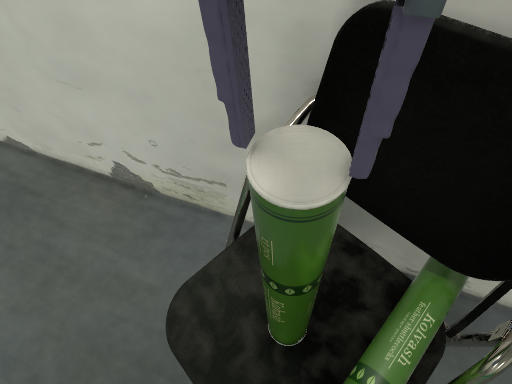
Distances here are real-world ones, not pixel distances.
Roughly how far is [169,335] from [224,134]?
51.0 cm

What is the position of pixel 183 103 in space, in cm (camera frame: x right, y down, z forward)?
(-18.8, -22.9, 84.4)

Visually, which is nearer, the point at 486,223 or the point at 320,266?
the point at 320,266

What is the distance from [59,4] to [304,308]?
832 mm

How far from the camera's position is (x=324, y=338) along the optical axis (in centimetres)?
57.5

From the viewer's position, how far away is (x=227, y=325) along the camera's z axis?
0.598m

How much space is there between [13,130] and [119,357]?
3.606ft

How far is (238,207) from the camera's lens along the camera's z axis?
676 millimetres

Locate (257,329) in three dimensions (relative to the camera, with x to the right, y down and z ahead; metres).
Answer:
(0.003, 0.249, 0.591)

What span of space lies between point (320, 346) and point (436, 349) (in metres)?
0.196

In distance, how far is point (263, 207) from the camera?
217 millimetres

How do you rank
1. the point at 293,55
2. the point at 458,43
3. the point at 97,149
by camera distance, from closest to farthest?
1. the point at 458,43
2. the point at 293,55
3. the point at 97,149

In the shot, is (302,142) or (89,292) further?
(89,292)

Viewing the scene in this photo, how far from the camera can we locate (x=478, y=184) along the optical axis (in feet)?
1.397

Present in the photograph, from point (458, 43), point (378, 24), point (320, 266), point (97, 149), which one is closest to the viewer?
point (320, 266)

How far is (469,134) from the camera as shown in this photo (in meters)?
0.409

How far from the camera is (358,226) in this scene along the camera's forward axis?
982mm

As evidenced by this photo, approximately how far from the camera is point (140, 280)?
3.745 feet

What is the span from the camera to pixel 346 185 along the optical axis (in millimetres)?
203

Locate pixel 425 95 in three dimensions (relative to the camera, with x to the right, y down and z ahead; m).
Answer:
(0.222, -0.126, 0.426)

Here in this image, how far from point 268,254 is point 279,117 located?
52.7cm

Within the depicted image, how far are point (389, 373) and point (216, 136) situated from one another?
0.669 metres
